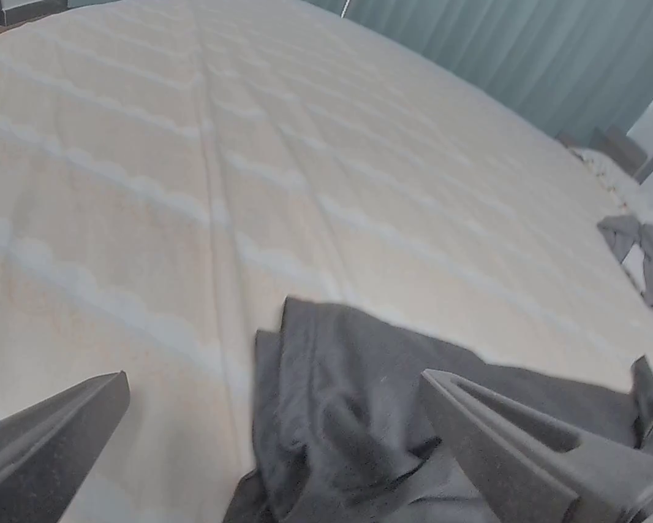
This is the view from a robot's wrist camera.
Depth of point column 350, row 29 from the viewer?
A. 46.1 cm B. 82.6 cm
B.
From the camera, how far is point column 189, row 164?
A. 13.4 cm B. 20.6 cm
B.
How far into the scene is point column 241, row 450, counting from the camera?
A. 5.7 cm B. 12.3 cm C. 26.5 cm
B.
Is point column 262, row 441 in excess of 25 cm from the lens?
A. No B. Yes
A.
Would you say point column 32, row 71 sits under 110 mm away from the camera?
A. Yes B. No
B.
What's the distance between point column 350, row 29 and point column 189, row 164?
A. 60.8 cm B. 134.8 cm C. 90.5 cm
C.
